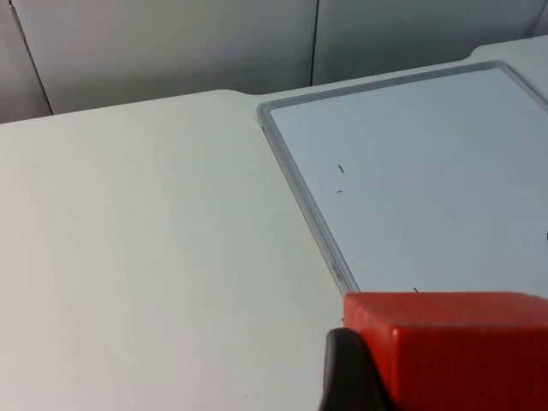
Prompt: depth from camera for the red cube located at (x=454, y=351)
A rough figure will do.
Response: 4 inches

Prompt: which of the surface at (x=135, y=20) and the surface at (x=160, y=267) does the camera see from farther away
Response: the surface at (x=135, y=20)

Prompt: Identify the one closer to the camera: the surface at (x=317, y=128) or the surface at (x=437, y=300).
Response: the surface at (x=437, y=300)

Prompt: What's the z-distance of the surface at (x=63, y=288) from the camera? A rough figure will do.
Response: 21 inches

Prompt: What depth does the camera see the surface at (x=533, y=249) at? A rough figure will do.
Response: 23 inches

